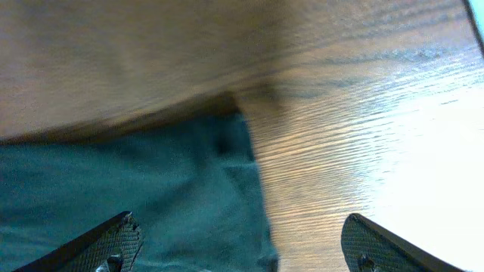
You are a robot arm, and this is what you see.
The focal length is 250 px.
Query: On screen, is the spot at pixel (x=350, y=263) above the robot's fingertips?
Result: No.
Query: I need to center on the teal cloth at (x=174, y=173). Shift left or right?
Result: Left.
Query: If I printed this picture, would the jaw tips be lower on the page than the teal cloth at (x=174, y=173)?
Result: Yes.
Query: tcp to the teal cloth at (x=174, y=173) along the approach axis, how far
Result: About 6.4 centimeters.
